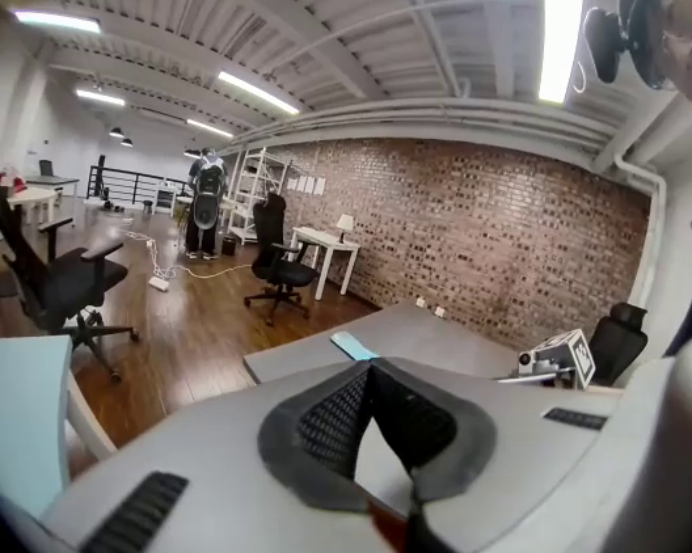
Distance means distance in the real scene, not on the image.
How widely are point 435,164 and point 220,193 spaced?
2.72 m

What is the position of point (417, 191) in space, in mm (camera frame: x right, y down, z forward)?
(840, -1004, 2107)

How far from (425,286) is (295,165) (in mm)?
3348

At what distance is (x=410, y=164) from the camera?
2.12m

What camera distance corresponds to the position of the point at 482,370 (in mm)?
510

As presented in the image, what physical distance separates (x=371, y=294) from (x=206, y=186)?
2569mm

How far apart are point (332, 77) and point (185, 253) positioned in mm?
3230

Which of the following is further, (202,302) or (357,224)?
(357,224)

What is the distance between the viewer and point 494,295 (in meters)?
1.67

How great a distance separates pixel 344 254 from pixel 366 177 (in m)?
1.15

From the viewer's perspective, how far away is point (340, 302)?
2557 millimetres

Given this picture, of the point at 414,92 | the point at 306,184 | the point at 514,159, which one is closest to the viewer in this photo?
the point at 514,159

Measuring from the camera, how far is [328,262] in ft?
7.72

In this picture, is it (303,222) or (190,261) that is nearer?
(190,261)

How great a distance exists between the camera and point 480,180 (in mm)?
1645

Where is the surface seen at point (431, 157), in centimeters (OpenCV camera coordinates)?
(100.2, -140.6, 195.0)

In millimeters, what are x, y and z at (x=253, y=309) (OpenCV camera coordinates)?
(-900, 333, 1857)

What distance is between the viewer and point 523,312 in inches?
58.52

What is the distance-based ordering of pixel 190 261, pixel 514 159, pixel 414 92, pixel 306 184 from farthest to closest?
1. pixel 306 184
2. pixel 190 261
3. pixel 414 92
4. pixel 514 159

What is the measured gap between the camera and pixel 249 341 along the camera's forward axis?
57.08 inches

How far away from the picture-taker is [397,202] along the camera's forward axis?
227.8 centimetres

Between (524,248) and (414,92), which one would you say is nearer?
(524,248)

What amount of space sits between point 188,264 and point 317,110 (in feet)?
11.10
